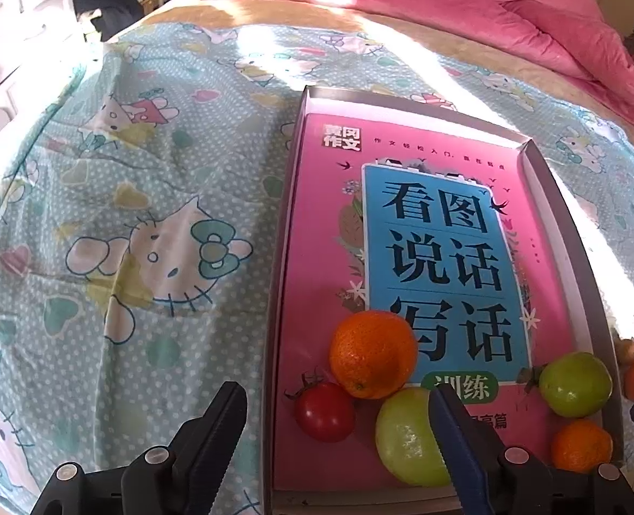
> How far into the scene is the surface at (x=487, y=310), counting from the camera?
I'd estimate 7.7 inches.
> Find the distance between the surface at (x=170, y=152) and the camera.
It's 9.8 inches away.
> When you look at this picture and think about how far things are from the camera, which would you say is nearer, the surface at (x=500, y=388) or the surface at (x=443, y=143)?
Pretty sure it's the surface at (x=500, y=388).
